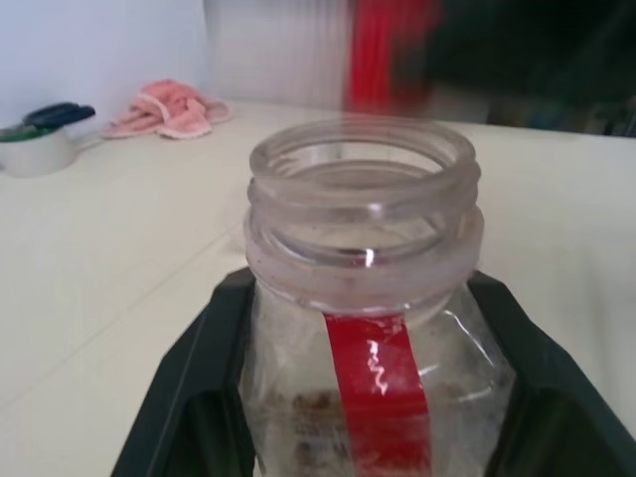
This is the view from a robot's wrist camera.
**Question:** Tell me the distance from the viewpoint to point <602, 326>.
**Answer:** ~26.0 cm

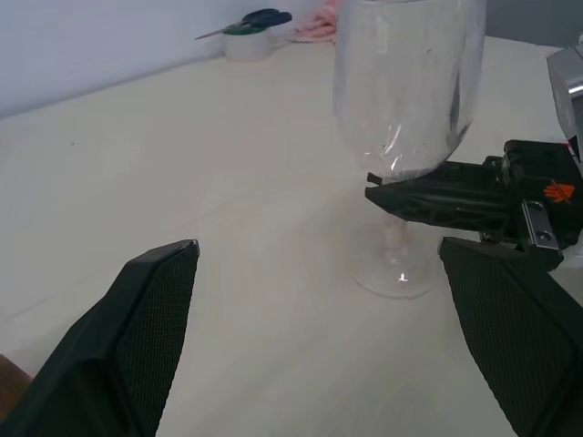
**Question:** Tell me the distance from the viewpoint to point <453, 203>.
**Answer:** ~18.4 cm

